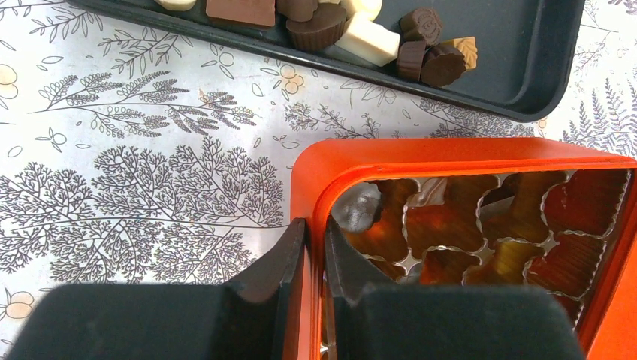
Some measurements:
* **measured depth of pixel [64, 25]:** 160mm
* **viewer distance to pixel [139, 277]:** 186mm
* **pixel [415, 55] range from camera:** 188mm
* **pixel [178, 67] depth from viewpoint:** 179mm
* **distance from camera to pixel [228, 33]:** 162mm
* **measured depth of pixel [297, 149]:** 207mm
